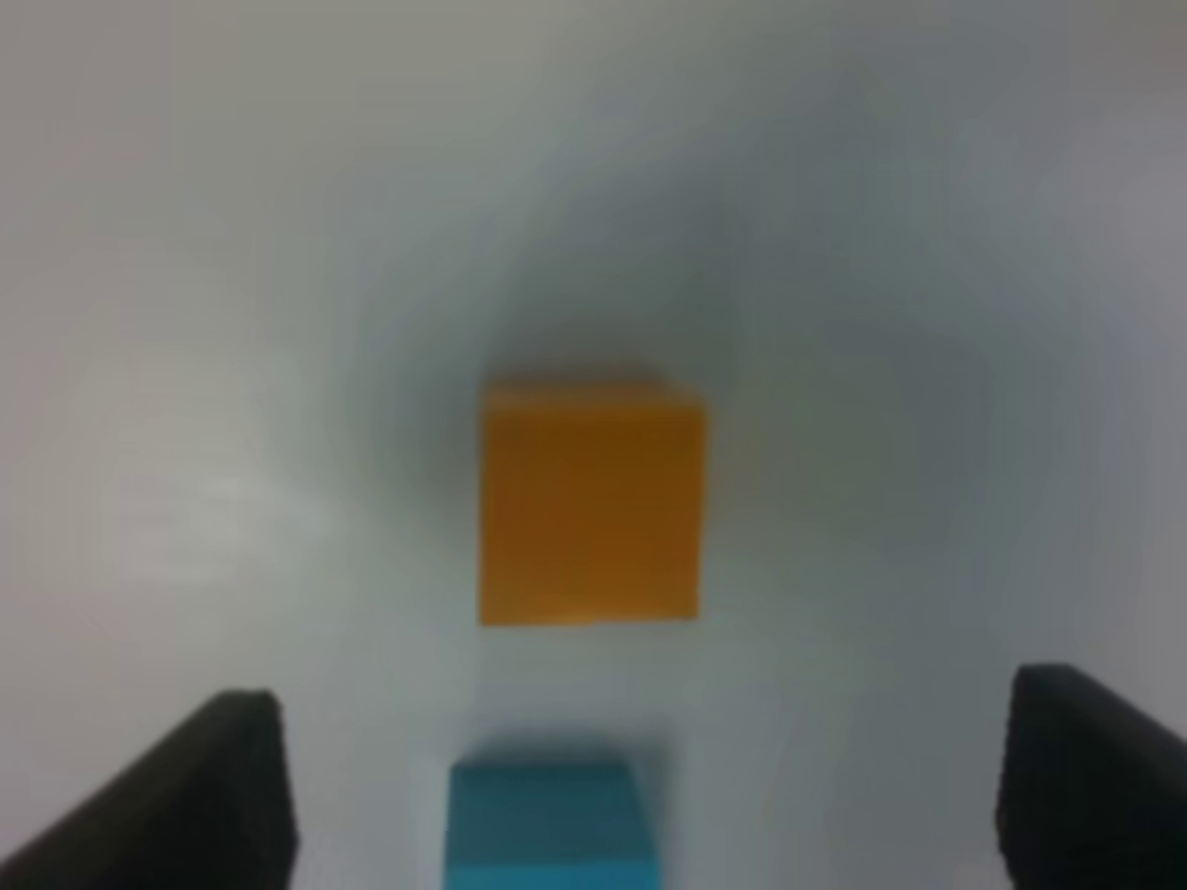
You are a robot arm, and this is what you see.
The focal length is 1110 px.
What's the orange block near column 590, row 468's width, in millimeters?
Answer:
About 38 millimeters
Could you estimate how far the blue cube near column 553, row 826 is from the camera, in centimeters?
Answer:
About 22.2 centimeters
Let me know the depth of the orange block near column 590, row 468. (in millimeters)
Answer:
About 194 millimeters
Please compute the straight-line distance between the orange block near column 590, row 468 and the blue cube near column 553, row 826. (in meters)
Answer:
About 0.077 meters
